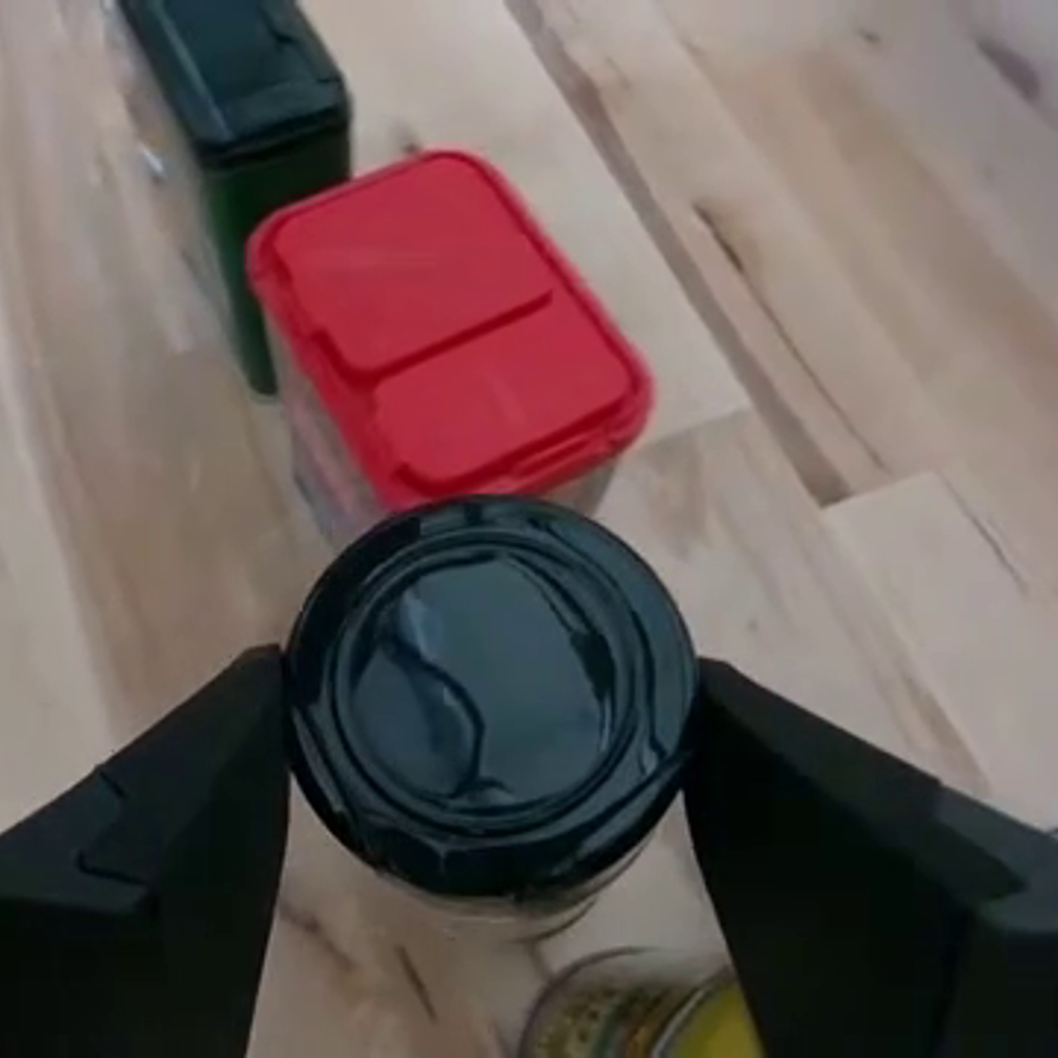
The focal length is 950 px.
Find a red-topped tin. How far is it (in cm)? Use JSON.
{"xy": [471, 386], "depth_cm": 14.6}
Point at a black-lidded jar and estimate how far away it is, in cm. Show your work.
Location: (492, 659)
Opposite edges: (312, 592), (664, 804)
Size in the image = √((664 − 312)² + (804 − 592)²) = 411 px
Actual size ≈ 4.2 cm
Depth = focal length × actual size / size in the image = 950 × 4.2 / 411 = 9.7 cm
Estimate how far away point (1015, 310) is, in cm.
25.3
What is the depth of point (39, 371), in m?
0.24
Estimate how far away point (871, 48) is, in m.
0.29
